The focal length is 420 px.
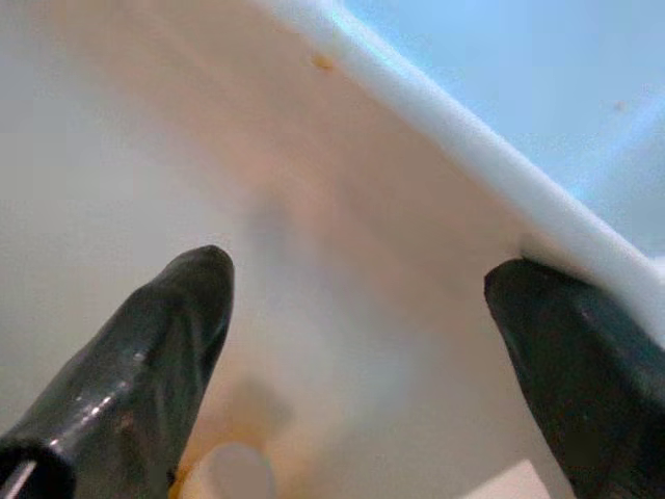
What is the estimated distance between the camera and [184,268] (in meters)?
0.08

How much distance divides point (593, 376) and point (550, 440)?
1.7 centimetres

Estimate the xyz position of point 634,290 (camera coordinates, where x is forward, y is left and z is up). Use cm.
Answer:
(6.8, -5.0, -0.8)

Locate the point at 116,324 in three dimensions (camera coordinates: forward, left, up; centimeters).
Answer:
(6.4, 3.3, -1.2)

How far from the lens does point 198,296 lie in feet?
0.25

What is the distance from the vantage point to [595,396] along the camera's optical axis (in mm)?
63

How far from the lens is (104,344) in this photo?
61 millimetres

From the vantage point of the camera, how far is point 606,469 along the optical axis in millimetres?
62

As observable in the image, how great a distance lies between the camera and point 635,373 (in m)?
0.06

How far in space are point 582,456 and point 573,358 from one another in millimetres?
16

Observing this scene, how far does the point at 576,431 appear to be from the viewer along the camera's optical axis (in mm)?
68

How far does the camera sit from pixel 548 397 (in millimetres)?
74

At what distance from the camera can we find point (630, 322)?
0.06 meters

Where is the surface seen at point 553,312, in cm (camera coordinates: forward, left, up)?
(7.2, -3.8, -1.2)

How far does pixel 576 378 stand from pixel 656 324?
1.4 cm
